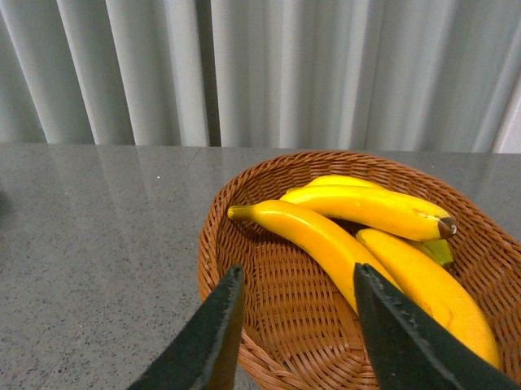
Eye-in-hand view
Q: From this photo, how wide is the gripped banana at pixel (409, 217)?
A: Looks like 3.7 centimetres.
